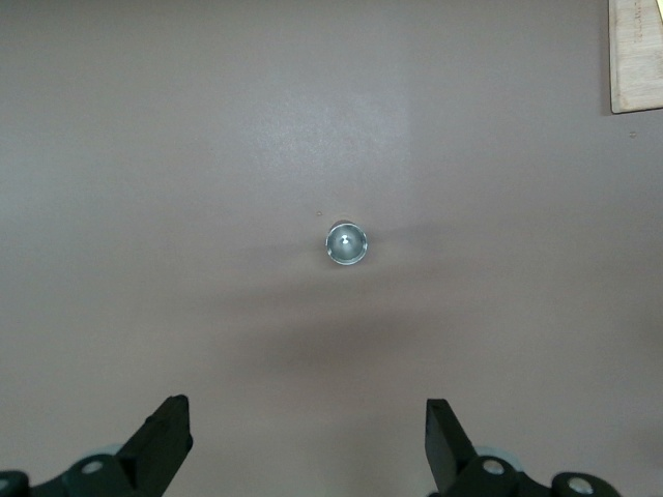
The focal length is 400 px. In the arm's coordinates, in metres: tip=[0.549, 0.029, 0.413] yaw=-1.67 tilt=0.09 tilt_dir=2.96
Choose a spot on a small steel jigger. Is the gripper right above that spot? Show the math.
Small steel jigger: pixel (347, 243)
Where the gripper would land: (330, 245)
Error right in the picture ≈ 0.022 m
Error up in the picture ≈ 0.017 m
Picture right, in the arm's axes = (cos(yaw), sin(yaw)) = (cos(-1.67), sin(-1.67)) = (-0.099, -0.995)
Picture up, in the arm's axes = (-sin(yaw), cos(yaw)) = (0.995, -0.099)
Move = error right × picture right + error up × picture up = 0.022 × (-0.099, -0.995) + 0.017 × (0.995, -0.099) = (0.015, -0.024) m
New position = tip + move = (0.549, 0.029) + (0.015, -0.024) = (0.564, 0.005) m
Distance to move = √(0.015² + (-0.024)²) = 0.028 m
Lined up (within 0.02 m)? 0.028 ≥ 0.02, so no
